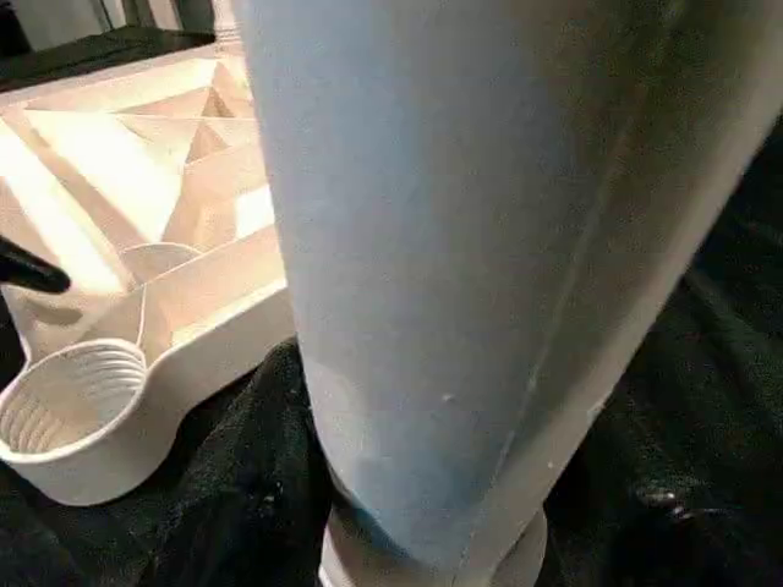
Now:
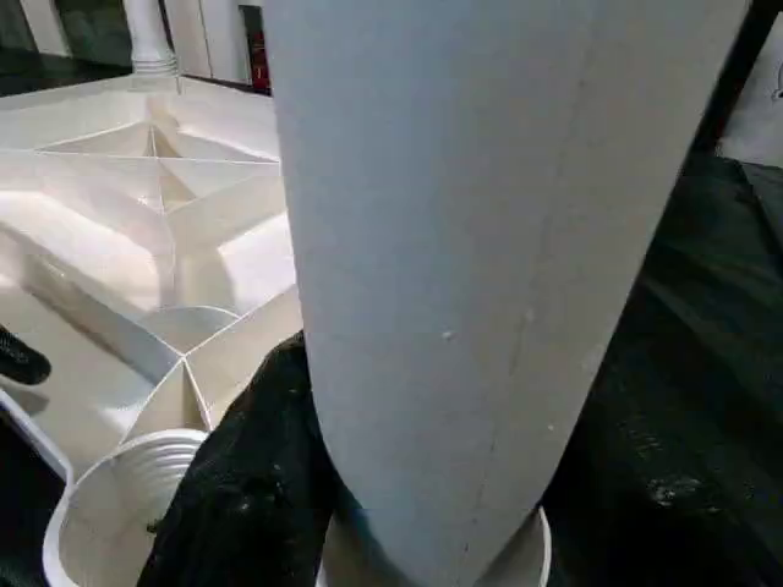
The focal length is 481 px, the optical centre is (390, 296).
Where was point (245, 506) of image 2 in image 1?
on the gripper
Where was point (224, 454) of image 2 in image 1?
on the gripper
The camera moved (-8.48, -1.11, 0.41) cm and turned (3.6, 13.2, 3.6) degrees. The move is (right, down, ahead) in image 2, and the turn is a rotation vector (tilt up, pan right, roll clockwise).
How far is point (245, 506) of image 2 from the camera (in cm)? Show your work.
In image 1: it moves with the camera, so can't triangulate
Depth by eye ≈ 5.6 cm
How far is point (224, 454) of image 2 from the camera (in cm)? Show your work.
In image 1: it moves with the camera, so can't triangulate
Depth by eye ≈ 6.3 cm
